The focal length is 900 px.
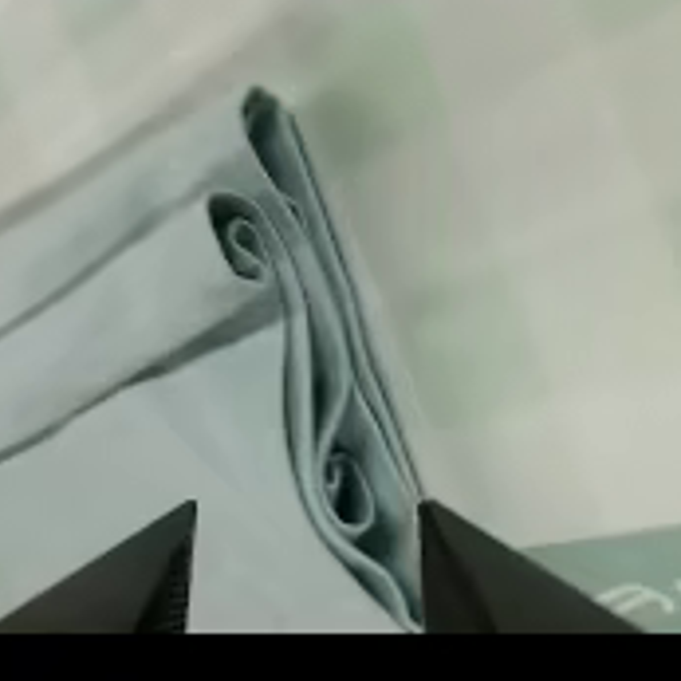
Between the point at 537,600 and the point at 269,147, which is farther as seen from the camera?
the point at 269,147

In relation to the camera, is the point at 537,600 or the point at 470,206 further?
the point at 470,206

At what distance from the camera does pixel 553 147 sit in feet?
0.749

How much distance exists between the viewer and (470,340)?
0.258 meters

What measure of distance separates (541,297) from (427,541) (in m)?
0.085

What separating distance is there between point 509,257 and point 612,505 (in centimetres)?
7.2

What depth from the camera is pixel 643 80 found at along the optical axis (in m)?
0.212

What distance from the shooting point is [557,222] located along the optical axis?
0.233 meters

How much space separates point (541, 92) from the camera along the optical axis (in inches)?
8.89

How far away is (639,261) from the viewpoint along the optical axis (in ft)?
0.735

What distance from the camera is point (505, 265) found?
24.5cm

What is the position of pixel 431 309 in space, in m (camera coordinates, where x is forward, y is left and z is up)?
(0.261, -0.026, 0.009)

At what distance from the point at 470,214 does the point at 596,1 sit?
0.060 m

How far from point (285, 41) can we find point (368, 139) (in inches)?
1.51

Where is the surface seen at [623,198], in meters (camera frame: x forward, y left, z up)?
(0.222, -0.068, 0.034)

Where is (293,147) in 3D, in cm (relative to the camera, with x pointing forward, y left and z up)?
(26.5, 1.4, 5.7)

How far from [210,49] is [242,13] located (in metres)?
0.016

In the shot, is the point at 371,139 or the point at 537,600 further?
the point at 371,139

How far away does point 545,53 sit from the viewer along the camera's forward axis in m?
0.222

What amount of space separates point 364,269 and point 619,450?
0.088 m

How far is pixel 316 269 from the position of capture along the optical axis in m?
0.267
